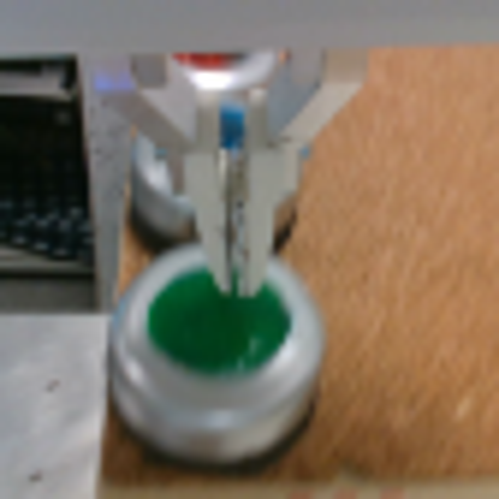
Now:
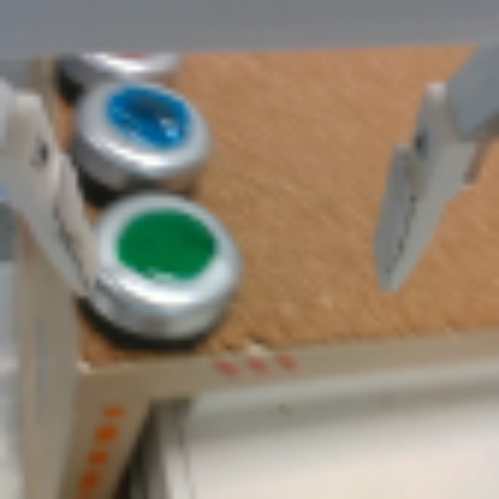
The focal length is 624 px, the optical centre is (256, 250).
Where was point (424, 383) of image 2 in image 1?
out of view
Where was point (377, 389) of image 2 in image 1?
out of view
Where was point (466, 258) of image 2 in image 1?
out of view
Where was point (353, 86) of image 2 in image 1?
out of view
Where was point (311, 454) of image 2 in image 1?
out of view
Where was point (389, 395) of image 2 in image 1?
out of view
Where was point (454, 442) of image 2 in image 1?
out of view
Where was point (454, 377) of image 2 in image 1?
out of view
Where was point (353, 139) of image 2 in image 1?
out of view
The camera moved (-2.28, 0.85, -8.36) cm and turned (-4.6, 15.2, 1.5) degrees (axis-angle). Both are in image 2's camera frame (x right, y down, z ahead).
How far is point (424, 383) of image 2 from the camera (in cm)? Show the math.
Match in image 1: out of view, so can't triangulate
Estimated depth: about 44.4 cm
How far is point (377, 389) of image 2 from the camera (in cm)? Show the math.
Match in image 1: out of view, so can't triangulate
Estimated depth: about 42.9 cm
